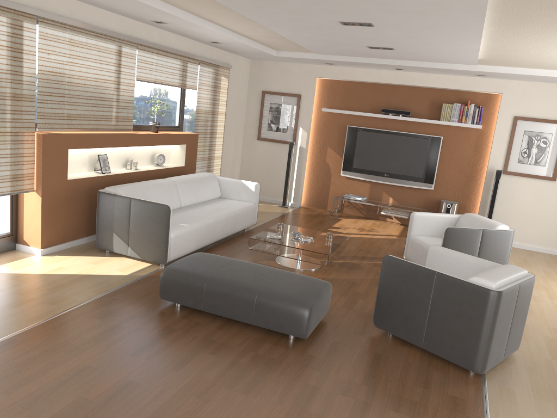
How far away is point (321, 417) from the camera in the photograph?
2.73 metres

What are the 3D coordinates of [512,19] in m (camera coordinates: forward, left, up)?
(3.90, -1.89, 1.53)

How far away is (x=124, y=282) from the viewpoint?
14.3 feet

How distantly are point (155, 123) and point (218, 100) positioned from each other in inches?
66.9

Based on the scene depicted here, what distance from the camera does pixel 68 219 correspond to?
16.7 feet

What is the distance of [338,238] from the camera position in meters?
5.62

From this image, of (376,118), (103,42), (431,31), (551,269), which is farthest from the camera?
(376,118)

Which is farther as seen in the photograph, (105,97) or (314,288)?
(105,97)

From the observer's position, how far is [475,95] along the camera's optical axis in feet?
25.2

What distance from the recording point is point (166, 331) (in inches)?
139

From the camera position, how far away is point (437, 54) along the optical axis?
5.62m

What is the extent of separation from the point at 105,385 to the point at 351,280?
115 inches

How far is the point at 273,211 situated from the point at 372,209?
1.75m

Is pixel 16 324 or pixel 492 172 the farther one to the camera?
pixel 492 172

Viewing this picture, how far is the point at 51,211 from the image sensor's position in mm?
4835

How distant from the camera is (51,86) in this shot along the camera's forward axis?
15.3 feet

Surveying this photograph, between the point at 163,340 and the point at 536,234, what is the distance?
6.28 metres

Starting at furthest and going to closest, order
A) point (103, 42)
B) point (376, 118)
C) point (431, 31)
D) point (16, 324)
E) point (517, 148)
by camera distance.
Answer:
1. point (376, 118)
2. point (517, 148)
3. point (103, 42)
4. point (431, 31)
5. point (16, 324)

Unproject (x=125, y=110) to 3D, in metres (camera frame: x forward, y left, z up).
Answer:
(5.73, 1.82, 1.17)

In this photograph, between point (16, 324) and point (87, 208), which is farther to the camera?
point (87, 208)

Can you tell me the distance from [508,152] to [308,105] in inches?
131

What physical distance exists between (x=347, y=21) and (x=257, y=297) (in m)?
2.56

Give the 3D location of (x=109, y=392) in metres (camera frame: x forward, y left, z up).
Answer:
(2.74, 0.96, -1.04)
